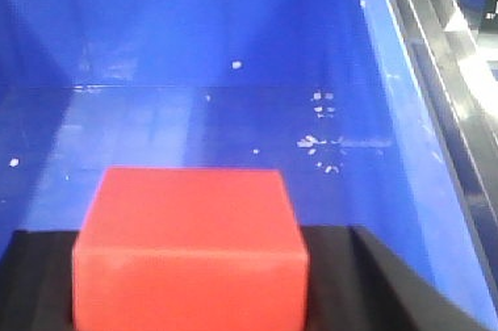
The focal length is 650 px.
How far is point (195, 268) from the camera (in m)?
0.09
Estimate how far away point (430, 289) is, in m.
0.09
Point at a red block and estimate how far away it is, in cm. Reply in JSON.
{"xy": [187, 290], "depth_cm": 9.4}
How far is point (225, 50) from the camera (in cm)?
60.1
